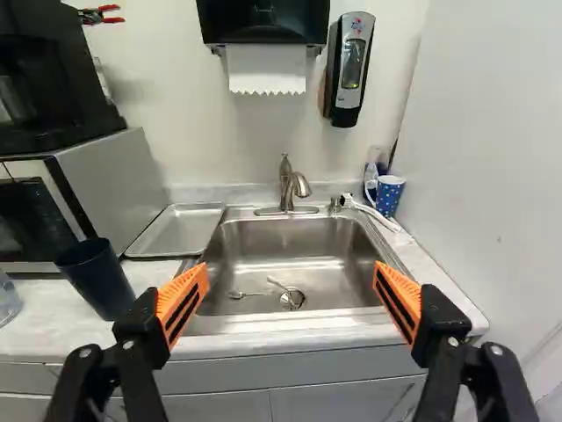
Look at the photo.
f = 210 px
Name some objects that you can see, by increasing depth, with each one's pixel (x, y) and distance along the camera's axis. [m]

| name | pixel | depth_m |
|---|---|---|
| dark blue cup | [92, 266] | 0.380 |
| black paper towel dispenser | [223, 23] | 0.458 |
| metal faucet | [292, 183] | 0.634 |
| blue polka dot cup | [390, 188] | 0.743 |
| metal tray | [180, 229] | 0.749 |
| metal spoon | [234, 294] | 0.755 |
| white dish brush | [346, 200] | 0.853 |
| stainless steel sink | [326, 257] | 0.877 |

